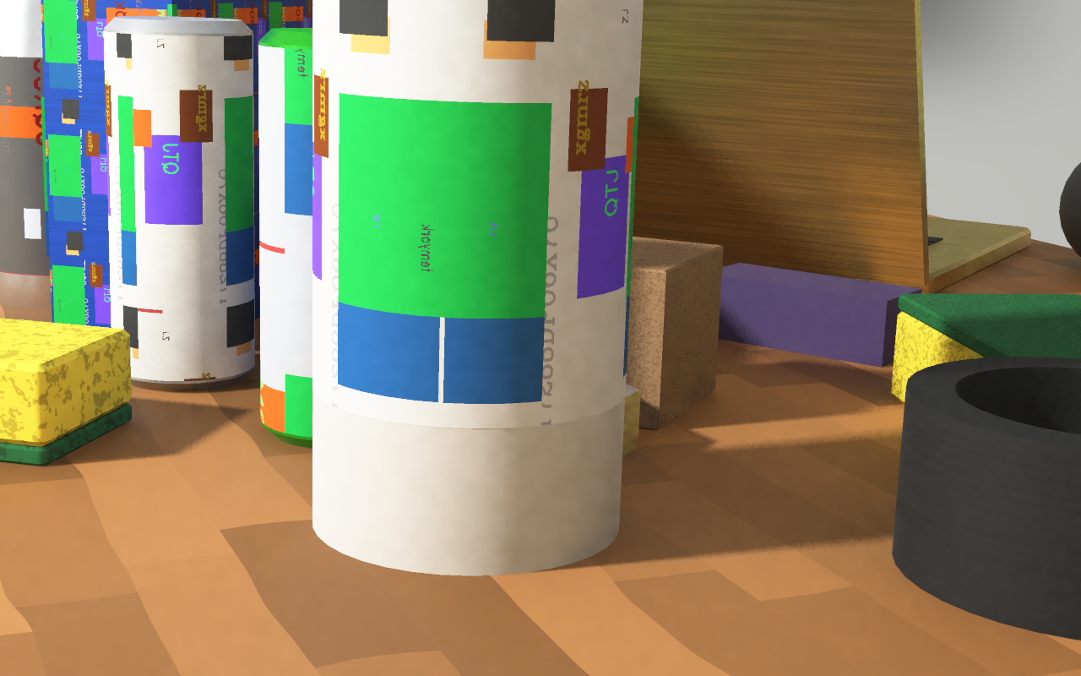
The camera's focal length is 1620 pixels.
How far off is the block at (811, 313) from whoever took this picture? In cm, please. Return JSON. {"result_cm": 68.4}
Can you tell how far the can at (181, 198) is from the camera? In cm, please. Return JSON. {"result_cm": 57.6}
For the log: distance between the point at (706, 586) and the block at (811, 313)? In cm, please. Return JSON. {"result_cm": 28.2}
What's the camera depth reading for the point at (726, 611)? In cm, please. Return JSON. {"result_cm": 40.5}
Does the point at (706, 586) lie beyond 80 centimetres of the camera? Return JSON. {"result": false}
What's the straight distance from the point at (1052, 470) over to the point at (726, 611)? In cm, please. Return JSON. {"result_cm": 8.6}
